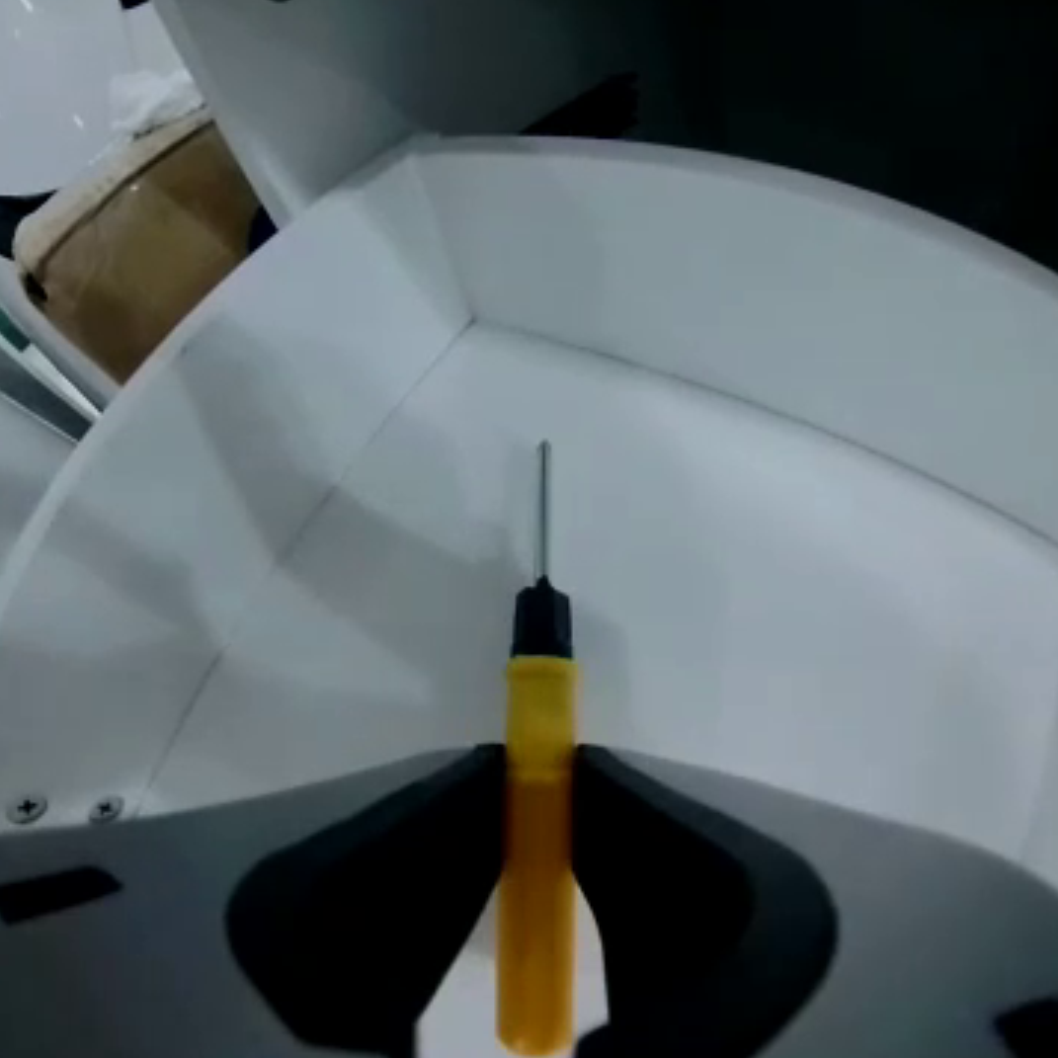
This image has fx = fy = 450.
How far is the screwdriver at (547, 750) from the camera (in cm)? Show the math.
Physical size ~ 1.7 cm
Endpoints: (503, 750), (575, 751)
Apparent size = sqrt((575 - 503)**2 + (751 - 750)**2) = 72 px
Distance from the camera = focal length * physical size / apparent size = 450 * 1.7 / 72 = 10.6 cm
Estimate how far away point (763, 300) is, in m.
0.12
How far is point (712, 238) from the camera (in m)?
0.11
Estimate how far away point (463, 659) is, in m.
0.14
